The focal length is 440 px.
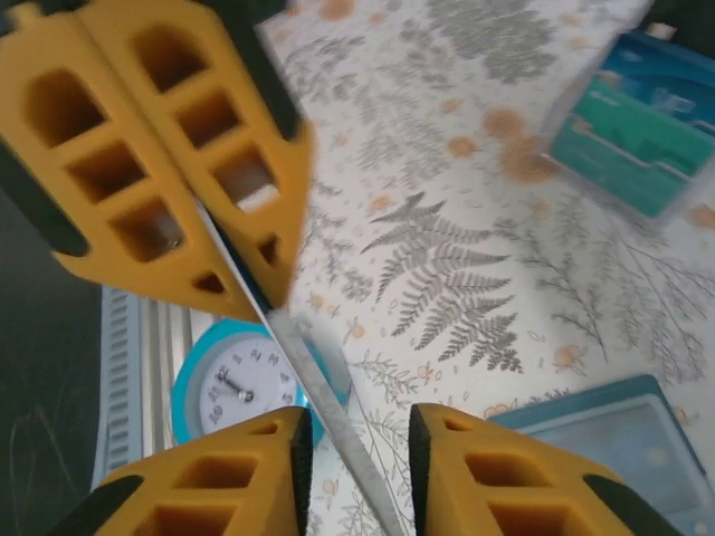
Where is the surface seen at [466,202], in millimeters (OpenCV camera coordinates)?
(84, -50, 344)

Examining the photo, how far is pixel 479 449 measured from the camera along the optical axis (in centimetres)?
7.1

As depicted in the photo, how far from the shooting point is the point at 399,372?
0.309 m

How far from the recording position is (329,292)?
0.347 meters

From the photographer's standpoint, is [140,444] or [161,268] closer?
[161,268]

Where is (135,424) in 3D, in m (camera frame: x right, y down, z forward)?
(-0.178, 0.126, 0.349)

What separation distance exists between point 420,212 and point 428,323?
9.1cm

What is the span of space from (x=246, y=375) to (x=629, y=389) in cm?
24.7

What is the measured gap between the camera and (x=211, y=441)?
7.4cm

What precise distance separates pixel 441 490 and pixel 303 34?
19.80 inches

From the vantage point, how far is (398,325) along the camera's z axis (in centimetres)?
32.2

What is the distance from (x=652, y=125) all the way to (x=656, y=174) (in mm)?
32

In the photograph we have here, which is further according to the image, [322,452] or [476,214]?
[476,214]

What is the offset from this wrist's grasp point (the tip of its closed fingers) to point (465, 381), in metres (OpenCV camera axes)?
(0.071, 0.042, 0.201)

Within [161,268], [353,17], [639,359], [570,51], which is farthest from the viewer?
[353,17]

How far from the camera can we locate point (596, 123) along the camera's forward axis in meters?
0.301

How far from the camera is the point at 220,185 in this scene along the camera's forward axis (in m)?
0.084

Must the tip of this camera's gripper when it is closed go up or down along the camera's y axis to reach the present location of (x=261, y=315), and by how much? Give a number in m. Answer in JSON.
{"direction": "up", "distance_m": 0.025}

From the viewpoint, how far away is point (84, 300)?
0.414m

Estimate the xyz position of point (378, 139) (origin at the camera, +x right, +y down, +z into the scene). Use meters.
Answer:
(0.017, -0.114, 0.391)

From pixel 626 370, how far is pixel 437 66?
0.297 m

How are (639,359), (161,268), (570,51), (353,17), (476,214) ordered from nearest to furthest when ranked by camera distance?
(161,268), (639,359), (476,214), (570,51), (353,17)

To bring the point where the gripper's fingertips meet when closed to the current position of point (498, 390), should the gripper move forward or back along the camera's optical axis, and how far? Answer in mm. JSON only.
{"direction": "forward", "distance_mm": 193}

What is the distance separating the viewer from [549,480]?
2.45 inches

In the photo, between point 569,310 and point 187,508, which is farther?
point 569,310

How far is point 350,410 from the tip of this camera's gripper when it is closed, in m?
0.224

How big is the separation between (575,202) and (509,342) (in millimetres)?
116
